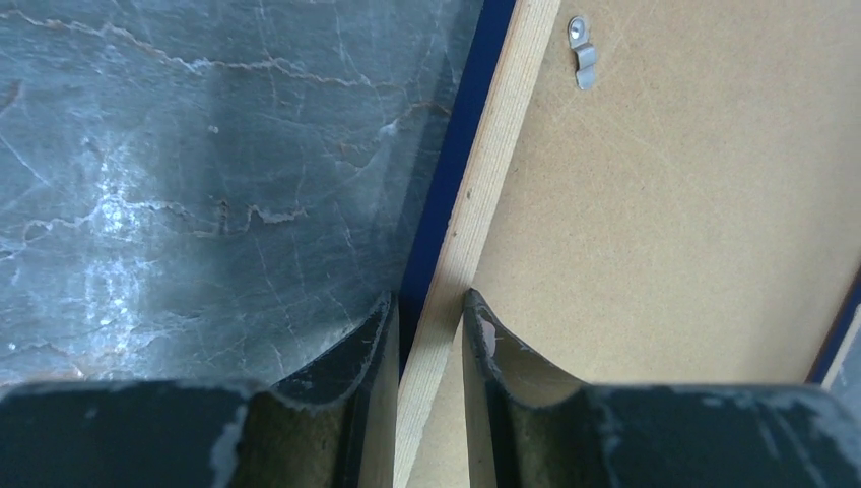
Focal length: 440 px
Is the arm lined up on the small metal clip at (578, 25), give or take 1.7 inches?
no
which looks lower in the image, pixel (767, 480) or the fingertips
pixel (767, 480)
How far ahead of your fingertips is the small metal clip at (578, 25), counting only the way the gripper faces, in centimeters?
6 centimeters
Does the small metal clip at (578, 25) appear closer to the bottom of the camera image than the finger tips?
no
